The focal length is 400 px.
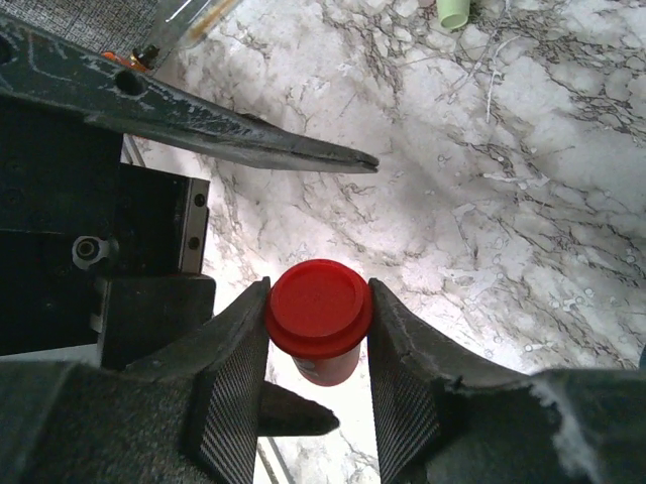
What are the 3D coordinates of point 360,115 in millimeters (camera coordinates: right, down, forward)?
(35, -127, 389)

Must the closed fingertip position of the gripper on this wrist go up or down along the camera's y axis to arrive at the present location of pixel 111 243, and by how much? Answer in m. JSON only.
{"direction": "up", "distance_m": 0.018}

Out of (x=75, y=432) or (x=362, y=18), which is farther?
(x=362, y=18)

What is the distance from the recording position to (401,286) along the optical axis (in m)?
0.33

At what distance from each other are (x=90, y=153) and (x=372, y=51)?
335 millimetres

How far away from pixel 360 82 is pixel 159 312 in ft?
1.05

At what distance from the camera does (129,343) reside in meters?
0.15

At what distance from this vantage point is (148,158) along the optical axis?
55.8cm

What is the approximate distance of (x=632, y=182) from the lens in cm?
26.5

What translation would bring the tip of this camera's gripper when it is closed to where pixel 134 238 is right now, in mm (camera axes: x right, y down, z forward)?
(-75, -20, 18)

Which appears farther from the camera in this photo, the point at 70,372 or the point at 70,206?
the point at 70,206

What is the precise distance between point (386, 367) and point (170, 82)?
0.59 m

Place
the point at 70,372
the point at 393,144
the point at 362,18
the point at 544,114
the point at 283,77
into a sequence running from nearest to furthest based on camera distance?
the point at 70,372 < the point at 544,114 < the point at 393,144 < the point at 362,18 < the point at 283,77

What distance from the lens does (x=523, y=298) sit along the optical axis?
0.28m

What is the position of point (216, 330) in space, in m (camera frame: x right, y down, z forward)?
(-0.026, 0.021, 0.095)

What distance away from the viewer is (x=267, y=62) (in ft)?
1.55

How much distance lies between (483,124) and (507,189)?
0.06 metres

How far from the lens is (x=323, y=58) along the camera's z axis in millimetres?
429

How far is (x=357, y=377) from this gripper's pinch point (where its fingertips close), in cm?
21.2

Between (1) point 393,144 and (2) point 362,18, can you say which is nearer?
(1) point 393,144

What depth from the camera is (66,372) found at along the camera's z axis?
1.37 inches

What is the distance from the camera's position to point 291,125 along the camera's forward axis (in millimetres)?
433

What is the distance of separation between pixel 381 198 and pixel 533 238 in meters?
0.13

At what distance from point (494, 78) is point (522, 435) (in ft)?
1.16

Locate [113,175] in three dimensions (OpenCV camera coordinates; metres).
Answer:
(-0.076, -0.024, 0.141)

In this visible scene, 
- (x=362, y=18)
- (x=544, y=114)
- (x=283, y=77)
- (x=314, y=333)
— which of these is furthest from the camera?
(x=283, y=77)

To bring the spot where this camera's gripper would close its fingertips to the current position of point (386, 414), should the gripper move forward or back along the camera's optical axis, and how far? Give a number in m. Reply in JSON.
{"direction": "back", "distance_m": 0.053}
